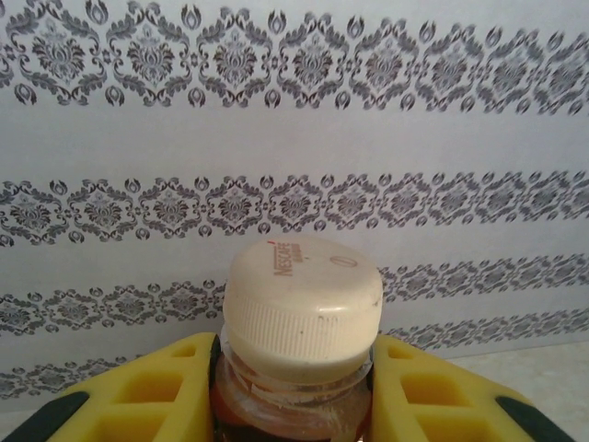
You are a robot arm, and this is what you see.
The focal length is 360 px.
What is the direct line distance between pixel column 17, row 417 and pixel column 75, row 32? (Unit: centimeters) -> 52.1
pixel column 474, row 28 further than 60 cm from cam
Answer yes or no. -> no
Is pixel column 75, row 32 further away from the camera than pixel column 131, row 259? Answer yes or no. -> no
